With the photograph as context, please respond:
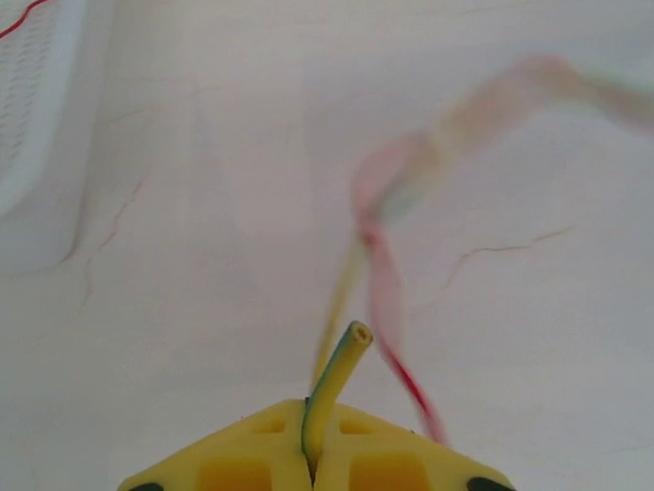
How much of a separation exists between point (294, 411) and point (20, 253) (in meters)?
0.23

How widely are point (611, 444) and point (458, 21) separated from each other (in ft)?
1.04

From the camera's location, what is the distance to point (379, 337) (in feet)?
0.86

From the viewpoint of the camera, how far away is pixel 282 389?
249 millimetres

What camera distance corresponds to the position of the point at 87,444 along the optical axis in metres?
0.23

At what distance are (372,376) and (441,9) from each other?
1.009 feet

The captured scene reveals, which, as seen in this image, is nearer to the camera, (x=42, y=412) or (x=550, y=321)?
(x=42, y=412)

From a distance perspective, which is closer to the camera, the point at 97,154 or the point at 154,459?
the point at 154,459

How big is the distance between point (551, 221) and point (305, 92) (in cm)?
18.8

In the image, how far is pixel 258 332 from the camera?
0.867ft

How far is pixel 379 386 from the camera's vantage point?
250 millimetres

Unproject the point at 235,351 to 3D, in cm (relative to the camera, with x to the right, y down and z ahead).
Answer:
(-4.9, 5.7, 25.9)

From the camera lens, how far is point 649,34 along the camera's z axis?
15.09 inches

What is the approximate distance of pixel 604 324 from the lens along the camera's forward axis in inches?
10.51

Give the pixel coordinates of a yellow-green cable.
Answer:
[339,366]

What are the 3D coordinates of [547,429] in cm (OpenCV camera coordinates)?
(10.8, 9.0, 24.0)

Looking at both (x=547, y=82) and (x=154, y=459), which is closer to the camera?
(x=154, y=459)

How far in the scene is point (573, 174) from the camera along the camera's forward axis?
1.040 feet
